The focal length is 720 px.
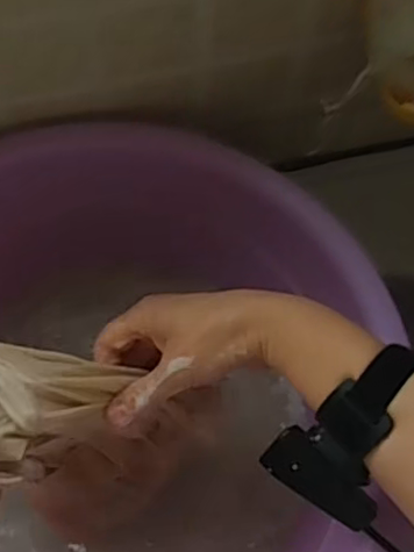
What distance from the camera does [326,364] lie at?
1.283 feet

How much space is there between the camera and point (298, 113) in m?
0.64

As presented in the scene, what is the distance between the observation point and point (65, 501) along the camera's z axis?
0.55m

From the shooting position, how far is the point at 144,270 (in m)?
0.62

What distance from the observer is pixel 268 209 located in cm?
55.6

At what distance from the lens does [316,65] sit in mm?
585

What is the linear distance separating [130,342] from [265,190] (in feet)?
0.54

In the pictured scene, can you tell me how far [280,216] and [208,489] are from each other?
0.729ft

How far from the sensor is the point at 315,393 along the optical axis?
1.282ft

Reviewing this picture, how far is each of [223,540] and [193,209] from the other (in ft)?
0.88

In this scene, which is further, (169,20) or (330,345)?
(169,20)

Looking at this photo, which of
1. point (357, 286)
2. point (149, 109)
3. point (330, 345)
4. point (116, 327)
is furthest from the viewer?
point (149, 109)

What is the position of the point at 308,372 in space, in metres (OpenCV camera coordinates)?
(0.056, 0.054, 0.395)

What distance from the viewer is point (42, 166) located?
0.58 m

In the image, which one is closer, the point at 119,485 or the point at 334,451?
the point at 334,451

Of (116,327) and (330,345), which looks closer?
(330,345)

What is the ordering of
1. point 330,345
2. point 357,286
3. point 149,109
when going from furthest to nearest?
point 149,109, point 357,286, point 330,345

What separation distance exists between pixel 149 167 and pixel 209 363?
21.5 centimetres

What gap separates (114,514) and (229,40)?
1.207 feet

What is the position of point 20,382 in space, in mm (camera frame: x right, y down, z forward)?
(-105, 60, 395)

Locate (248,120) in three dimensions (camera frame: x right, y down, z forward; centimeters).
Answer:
(3.4, -12.9, 63.6)

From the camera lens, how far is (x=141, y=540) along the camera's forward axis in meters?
0.56

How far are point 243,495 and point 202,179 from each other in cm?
25.2
